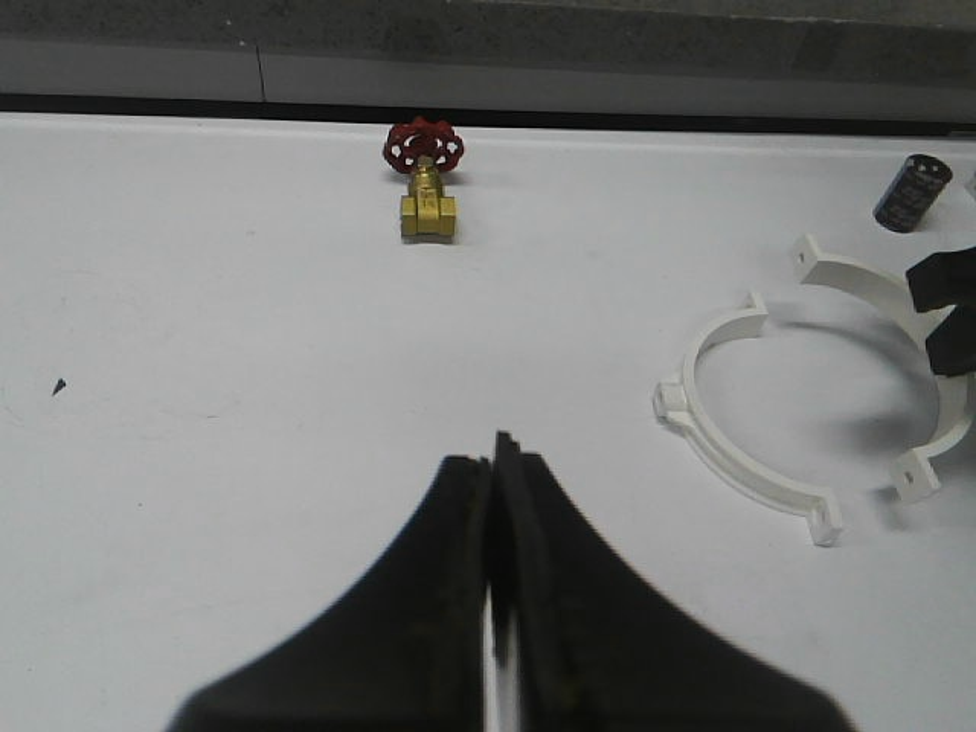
How about the black cylinder, does it exceed 50 mm across?
Options: No | Yes
Answer: No
